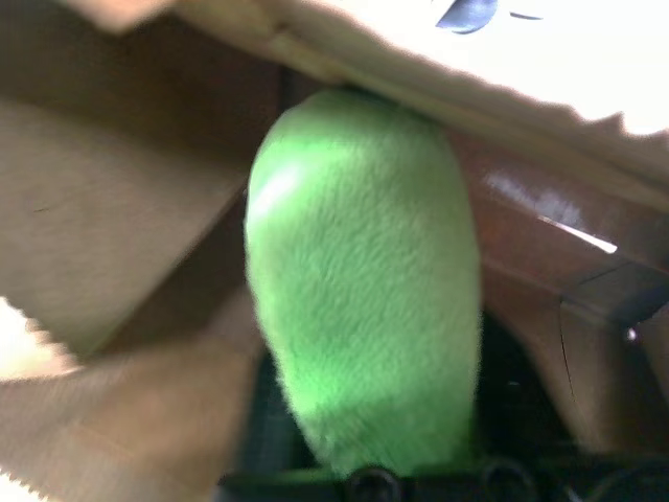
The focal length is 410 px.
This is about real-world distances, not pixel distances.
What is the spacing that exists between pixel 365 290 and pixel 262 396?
23 mm

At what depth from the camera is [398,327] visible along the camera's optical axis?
0.056 metres

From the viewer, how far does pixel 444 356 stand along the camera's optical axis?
5.7cm

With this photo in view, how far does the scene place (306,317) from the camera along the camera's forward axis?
59 millimetres

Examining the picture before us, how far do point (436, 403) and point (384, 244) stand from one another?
2.3 cm

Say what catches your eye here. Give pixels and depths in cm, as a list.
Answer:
- green toy (361,272): 5.7 cm

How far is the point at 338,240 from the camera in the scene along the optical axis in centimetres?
5.8

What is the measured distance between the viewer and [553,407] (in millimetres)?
63

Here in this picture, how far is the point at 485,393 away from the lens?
0.209ft

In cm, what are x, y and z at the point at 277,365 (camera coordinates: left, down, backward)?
(0.8, 1.7, -6.3)

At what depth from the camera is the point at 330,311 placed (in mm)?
58

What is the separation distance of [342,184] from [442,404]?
3.4 cm

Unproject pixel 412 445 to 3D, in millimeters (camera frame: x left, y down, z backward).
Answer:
(-11, 26, -56)

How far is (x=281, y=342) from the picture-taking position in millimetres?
61
